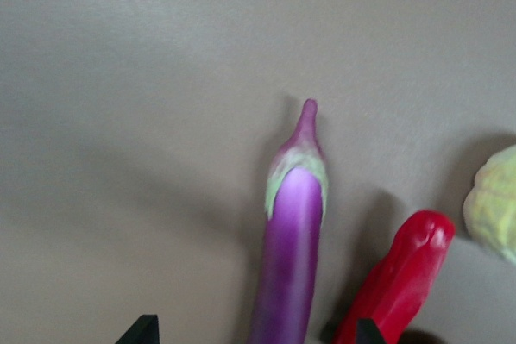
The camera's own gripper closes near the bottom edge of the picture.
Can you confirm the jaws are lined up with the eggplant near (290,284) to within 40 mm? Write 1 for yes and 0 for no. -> 1
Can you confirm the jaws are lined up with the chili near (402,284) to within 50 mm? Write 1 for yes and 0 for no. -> 0
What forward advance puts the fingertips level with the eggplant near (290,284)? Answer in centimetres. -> 4.8
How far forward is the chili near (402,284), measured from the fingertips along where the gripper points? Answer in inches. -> 1.7
